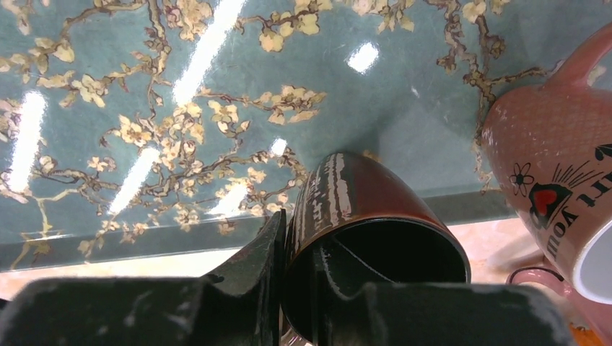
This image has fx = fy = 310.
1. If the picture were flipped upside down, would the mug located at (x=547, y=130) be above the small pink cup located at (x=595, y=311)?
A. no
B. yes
A.
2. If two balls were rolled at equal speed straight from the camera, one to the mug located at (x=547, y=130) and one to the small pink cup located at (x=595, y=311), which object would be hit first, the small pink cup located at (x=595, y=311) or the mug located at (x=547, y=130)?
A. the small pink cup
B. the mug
B.
